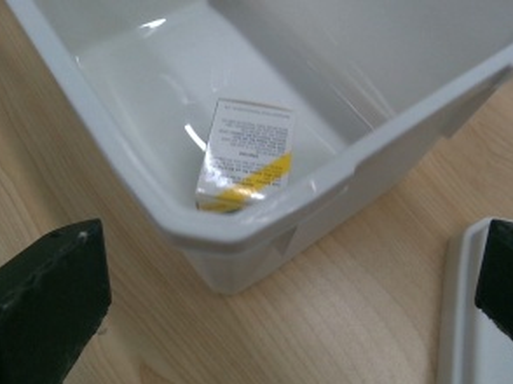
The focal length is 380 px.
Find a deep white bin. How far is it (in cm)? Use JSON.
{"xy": [300, 67], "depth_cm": 29.3}
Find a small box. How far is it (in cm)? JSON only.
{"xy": [246, 166], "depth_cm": 20.0}
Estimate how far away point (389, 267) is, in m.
0.23
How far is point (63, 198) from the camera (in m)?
0.24
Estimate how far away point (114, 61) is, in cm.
28.8
